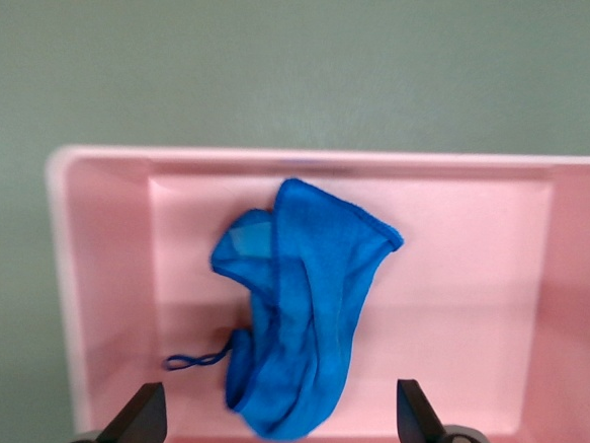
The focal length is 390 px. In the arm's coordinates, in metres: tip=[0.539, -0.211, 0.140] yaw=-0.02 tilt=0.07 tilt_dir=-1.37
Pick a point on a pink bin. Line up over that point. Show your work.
Pink bin: pixel (499, 306)
Where the gripper would land: (287, 303)
Error right in the picture: about 0.167 m
Error up in the picture: about -0.018 m
Picture right, in the arm's axes = (cos(yaw), sin(yaw)) = (cos(-0.02), sin(-0.02)) = (1.000, -0.020)
Picture up, in the arm's axes = (-sin(yaw), cos(yaw)) = (0.020, 1.000)
Move = error right * picture right + error up * picture up = 0.167 * (1.000, -0.020) + (-0.018) * (0.020, 1.000) = (0.167, -0.021) m
Target = tip + move = (0.539, -0.211) + (0.167, -0.021) = (0.706, -0.232) m
Length of the move = sqrt(0.167^2 + (-0.021)^2) = 0.168 m
Lined up before the move (within 0.02 m)? 0.168 >= 0.02, so no
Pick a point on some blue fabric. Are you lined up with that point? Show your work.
Blue fabric: pixel (308, 257)
Where the gripper would land: (287, 303)
Error right in the picture: about 0.015 m
Error up in the picture: about 0.031 m
Picture right, in the arm's axes = (cos(yaw), sin(yaw)) = (cos(-0.02), sin(-0.02)) = (1.000, -0.020)
Picture up, in the arm's axes = (-sin(yaw), cos(yaw)) = (0.020, 1.000)
Move = error right * picture right + error up * picture up = 0.015 * (1.000, -0.020) + 0.031 * (0.020, 1.000) = (0.016, 0.031) m
Target = tip + move = (0.539, -0.211) + (0.016, 0.031) = (0.555, -0.180) m
Length of the move = sqrt(0.016^2 + 0.031^2) = 0.035 m
Lined up (within 0.02 m)? 0.035 >= 0.02, so no
